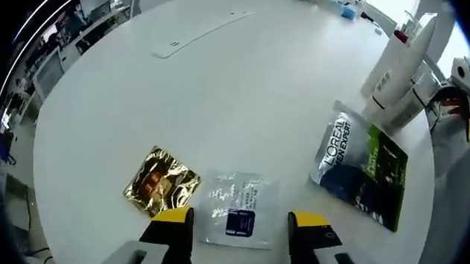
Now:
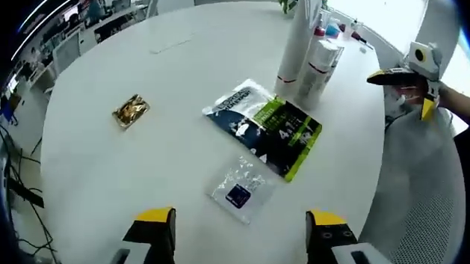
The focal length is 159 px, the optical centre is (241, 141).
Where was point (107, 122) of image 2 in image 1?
[125, 211]
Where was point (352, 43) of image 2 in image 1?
[365, 25]
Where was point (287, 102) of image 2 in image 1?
[381, 132]
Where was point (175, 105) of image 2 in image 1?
[256, 170]
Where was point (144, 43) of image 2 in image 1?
[139, 47]
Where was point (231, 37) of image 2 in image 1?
[265, 27]
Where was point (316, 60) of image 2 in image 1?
[422, 93]
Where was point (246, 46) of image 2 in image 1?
[295, 41]
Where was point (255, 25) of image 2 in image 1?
[277, 10]
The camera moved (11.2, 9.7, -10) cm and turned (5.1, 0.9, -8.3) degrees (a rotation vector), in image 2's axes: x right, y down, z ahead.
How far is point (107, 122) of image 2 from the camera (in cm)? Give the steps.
Match in image 1: (125, 211)
Lens distortion: too large to triangulate
Depth ≈ 20.9 cm
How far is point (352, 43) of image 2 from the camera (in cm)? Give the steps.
Match in image 1: (365, 25)
Lens distortion: too large to triangulate
Depth ≈ 68.5 cm
